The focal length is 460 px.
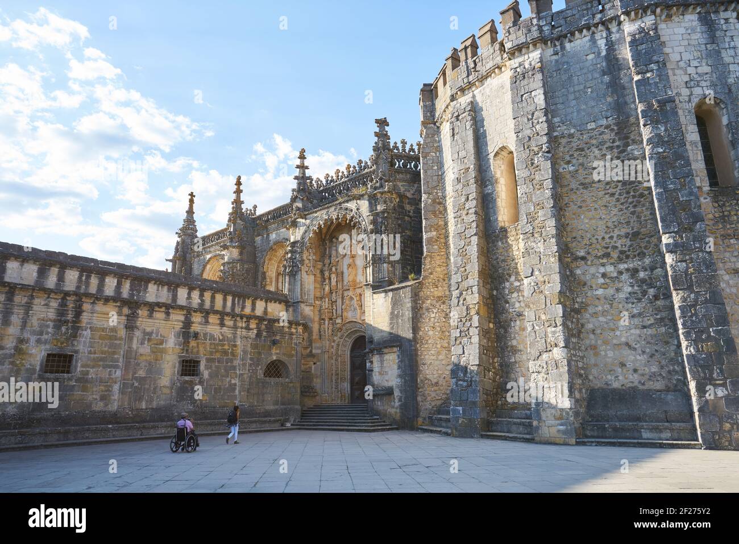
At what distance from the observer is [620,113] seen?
497 inches

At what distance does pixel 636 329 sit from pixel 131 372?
47.7 ft

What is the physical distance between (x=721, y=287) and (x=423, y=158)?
10.5m

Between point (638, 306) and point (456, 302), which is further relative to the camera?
point (456, 302)

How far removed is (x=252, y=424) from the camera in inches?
677

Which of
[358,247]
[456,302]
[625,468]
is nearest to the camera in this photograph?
[625,468]

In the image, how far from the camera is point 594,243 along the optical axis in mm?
12492

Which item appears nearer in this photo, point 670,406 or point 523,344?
point 670,406

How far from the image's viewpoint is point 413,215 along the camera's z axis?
2095cm

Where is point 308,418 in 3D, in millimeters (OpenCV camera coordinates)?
(-2551, 6155, 19359)

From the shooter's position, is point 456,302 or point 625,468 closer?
point 625,468

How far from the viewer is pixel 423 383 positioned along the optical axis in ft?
53.8

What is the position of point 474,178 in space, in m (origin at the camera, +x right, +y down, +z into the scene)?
(3.42, -3.04, 14.98)

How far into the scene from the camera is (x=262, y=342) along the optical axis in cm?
1839

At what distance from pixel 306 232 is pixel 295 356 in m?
6.80

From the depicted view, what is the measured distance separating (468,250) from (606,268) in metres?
3.95

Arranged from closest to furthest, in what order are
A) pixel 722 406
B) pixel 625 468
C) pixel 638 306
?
pixel 625 468 < pixel 722 406 < pixel 638 306

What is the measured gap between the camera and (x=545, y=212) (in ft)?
41.5

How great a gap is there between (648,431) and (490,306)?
17.6 feet

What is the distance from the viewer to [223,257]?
2892cm

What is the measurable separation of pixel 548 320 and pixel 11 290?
46.9ft

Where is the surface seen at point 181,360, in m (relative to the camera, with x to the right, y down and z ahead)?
(-6.45, 3.01, 15.72)

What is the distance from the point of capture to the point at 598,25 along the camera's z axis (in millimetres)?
13172
